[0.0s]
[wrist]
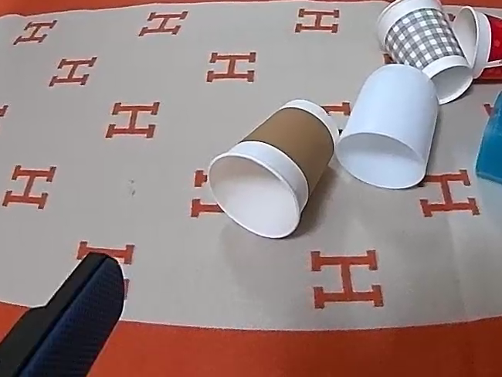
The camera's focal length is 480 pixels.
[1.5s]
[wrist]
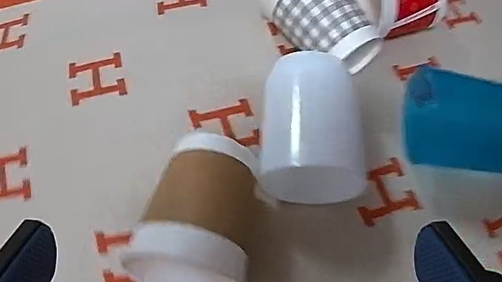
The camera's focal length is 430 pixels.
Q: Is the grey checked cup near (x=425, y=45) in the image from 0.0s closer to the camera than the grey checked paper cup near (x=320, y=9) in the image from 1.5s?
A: no
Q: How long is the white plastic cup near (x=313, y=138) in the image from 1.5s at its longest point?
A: 10.1 cm
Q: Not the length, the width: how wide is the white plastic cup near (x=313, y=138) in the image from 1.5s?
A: 6.4 cm
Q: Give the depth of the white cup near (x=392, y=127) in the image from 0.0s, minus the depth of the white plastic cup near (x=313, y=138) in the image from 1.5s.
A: 8.8 cm
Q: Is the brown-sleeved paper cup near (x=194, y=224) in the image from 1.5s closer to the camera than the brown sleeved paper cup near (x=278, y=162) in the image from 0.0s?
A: yes
